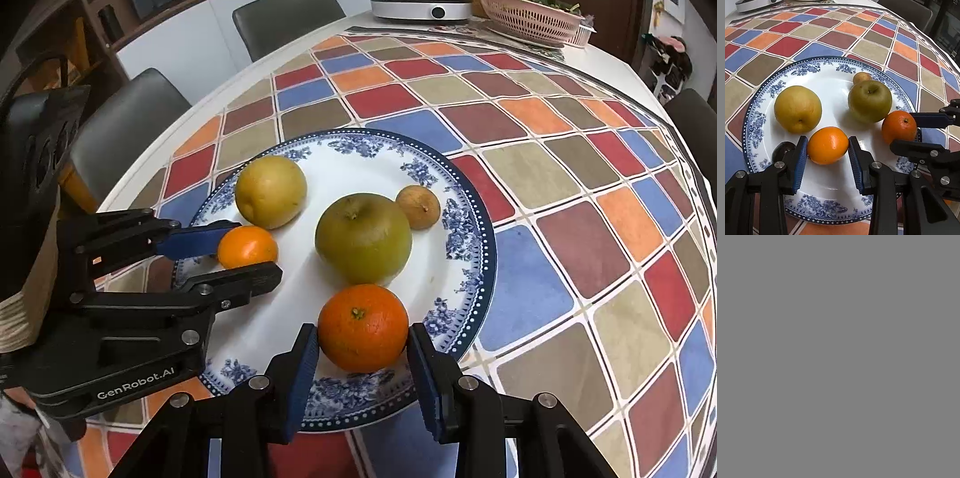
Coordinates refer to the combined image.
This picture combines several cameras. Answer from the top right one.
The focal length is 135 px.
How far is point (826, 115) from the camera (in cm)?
16.0
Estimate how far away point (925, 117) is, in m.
0.121
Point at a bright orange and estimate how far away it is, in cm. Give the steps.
Position in the image: (828, 145)
Opposite edges: (812, 161), (842, 130)
Apparent span = √((842 − 812)² + (161 − 130)²) = 43 px
Actual span ≈ 3.7 cm
Depth = focal length × actual span ÷ apparent span = 135 × 3.7 ÷ 43 = 11.6 cm
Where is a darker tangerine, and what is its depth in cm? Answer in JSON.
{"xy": [899, 130], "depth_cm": 11.7}
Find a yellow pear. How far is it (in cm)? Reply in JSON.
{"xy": [798, 109], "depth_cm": 11.7}
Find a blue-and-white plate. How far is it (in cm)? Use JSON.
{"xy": [825, 206], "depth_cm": 9.8}
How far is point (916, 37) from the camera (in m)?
0.348
